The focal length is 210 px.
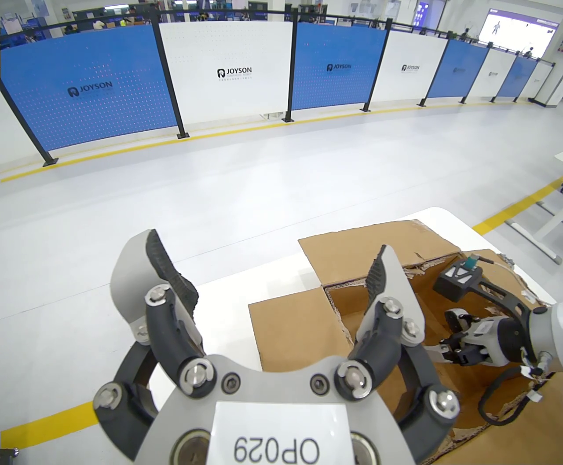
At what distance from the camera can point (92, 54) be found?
5.376ft

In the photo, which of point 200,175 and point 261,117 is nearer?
point 200,175

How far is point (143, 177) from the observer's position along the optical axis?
188.5cm

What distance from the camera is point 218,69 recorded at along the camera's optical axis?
2.129 metres

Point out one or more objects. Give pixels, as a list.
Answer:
- box [298,326]

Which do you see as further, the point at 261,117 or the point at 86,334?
the point at 261,117

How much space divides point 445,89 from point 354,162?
3425 millimetres

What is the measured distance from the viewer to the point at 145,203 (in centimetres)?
165.1

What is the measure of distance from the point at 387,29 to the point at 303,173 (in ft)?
8.080

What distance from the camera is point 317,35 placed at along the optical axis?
7.433 feet

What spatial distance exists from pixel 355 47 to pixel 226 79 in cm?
170.9

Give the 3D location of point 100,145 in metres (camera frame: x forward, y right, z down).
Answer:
(2.205, -1.906, -1.008)

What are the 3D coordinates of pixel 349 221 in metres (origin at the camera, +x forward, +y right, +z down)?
(1.604, 0.587, -0.120)

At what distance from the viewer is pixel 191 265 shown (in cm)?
128.3

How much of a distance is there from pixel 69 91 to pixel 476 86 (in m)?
6.656

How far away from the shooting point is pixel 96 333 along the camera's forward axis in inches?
40.10

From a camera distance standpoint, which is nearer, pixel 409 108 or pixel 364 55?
pixel 364 55

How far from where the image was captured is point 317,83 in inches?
104.37
